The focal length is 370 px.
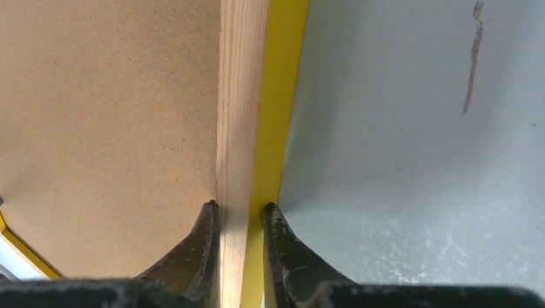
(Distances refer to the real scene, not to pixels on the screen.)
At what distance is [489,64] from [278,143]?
0.209 feet

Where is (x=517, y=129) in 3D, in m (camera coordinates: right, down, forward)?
(0.058, -0.006, 0.092)

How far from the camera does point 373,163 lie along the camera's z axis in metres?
0.117

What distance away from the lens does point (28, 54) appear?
195mm

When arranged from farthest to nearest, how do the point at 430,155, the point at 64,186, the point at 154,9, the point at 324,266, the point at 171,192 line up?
the point at 64,186
the point at 171,192
the point at 154,9
the point at 430,155
the point at 324,266

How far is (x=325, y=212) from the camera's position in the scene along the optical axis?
0.448 feet

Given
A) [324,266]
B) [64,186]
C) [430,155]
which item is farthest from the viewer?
[64,186]

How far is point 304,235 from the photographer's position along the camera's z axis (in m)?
0.149

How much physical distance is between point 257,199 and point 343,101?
0.149ft

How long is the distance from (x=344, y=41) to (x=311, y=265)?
0.060 metres

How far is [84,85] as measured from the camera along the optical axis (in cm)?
17.4

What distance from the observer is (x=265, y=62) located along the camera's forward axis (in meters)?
0.107

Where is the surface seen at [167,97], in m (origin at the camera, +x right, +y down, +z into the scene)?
(-0.041, -0.022, 0.145)

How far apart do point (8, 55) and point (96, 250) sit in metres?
0.143

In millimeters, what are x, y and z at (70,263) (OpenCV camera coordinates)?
(-179, 97, 314)

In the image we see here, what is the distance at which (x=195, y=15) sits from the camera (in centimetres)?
12.1

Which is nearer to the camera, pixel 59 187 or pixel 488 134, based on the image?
pixel 488 134

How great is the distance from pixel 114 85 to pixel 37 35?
6.1 cm

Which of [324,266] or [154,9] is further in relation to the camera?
[154,9]

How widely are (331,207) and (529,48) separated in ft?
0.241

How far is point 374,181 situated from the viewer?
12.0cm

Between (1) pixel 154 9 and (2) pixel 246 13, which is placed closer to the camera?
(2) pixel 246 13

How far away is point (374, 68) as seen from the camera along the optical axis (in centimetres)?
10.4
